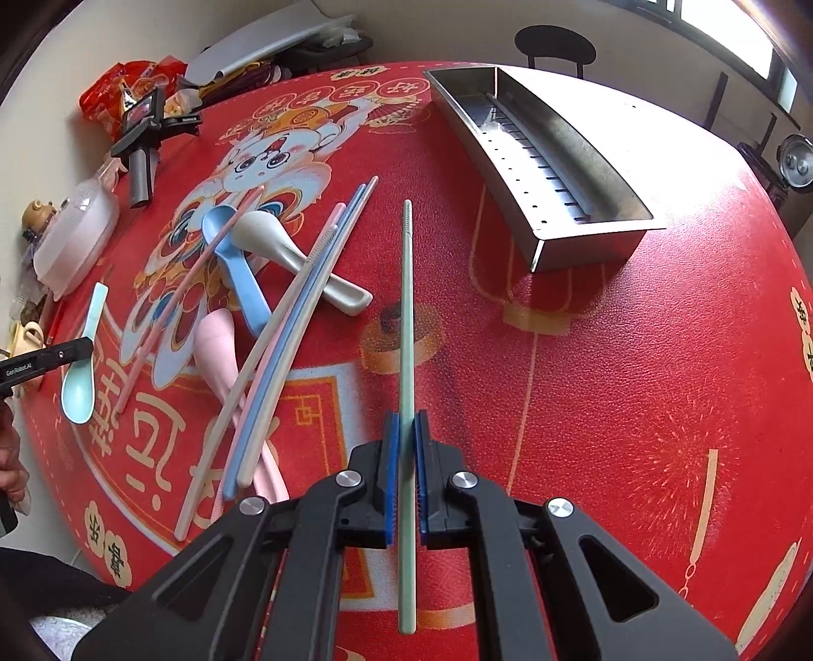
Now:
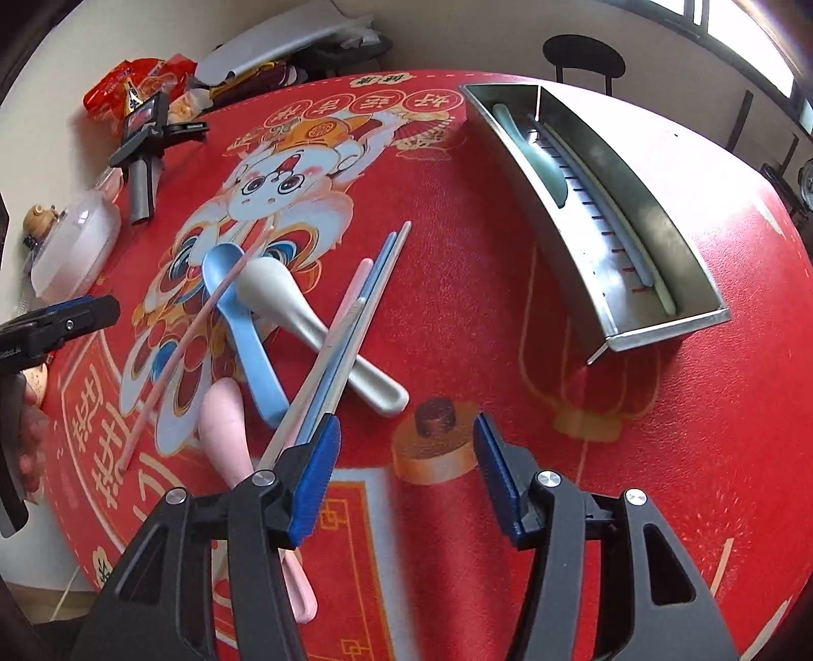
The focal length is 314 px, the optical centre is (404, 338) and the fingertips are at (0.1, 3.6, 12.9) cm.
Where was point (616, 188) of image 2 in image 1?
[563, 145]
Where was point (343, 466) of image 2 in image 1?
[317, 365]
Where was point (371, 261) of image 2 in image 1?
[344, 204]
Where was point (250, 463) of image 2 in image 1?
[237, 371]
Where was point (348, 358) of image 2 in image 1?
[324, 273]
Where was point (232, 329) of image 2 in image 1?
[228, 265]
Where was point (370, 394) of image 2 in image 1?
[340, 299]
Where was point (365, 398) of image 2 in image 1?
[336, 304]
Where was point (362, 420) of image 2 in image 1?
[334, 323]
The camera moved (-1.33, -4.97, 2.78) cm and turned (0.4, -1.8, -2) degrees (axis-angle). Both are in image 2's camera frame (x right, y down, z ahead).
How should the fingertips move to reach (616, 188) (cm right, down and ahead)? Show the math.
Same point in image 1: (563, 145)
Lens distortion: too large to triangulate
Estimated depth ≈ 17.8 cm
Right of the camera ≈ 16.2 cm
Down from the camera ≈ -11.4 cm
From the fingertips = (right, down, depth) - fingertips = (16.2, -11.4, 17.8) - (0.1, 3.6, 12.9) = (16.1, -15.0, 4.9) cm
Would the fingertips close on that exact spot? no
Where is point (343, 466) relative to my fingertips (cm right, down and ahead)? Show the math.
Same point in image 1: (317, 365)
Lens distortion: too large to triangulate
Estimated depth ≈ 14.6 cm
Right of the camera ≈ -3.1 cm
Down from the camera ≈ 6.4 cm
From the fingertips = (right, down, depth) - fingertips = (-3.1, 6.4, 14.6) - (0.1, 3.6, 12.9) = (-3.2, 2.8, 1.7) cm
Would the fingertips close on that exact spot? no
